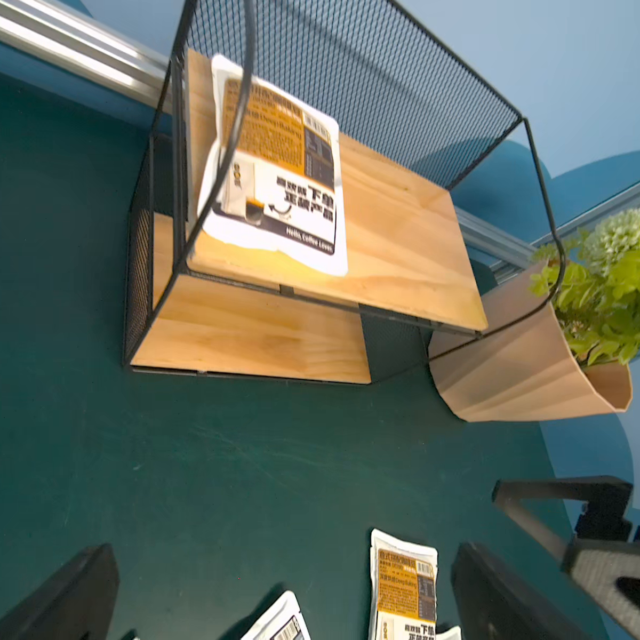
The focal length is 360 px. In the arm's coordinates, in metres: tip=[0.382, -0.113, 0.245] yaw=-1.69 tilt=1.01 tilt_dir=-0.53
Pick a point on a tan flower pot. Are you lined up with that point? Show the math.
Tan flower pot: pixel (513, 376)
Where the gripper would land if it went straight down: (127, 513)
Offset right in the picture ≈ 0.385 m
Offset up in the picture ≈ 0.132 m
Picture right, in the arm's axes = (cos(yaw), sin(yaw)) = (cos(-1.69), sin(-1.69)) = (-0.119, -0.993)
Picture up, in the arm's axes = (-sin(yaw), cos(yaw)) = (0.993, -0.119)
Move = offset right × picture right + offset up × picture up = 0.385 × (-0.119, -0.993) + 0.132 × (0.993, -0.119) = (0.085, -0.398) m
New position = tip + move = (0.382, -0.113) + (0.085, -0.398) = (0.467, -0.511) m
Length of the move = √(0.085² + (-0.398)²) = 0.407 m
Lined up (within 0.02 m)? 0.407 ≥ 0.02, so no
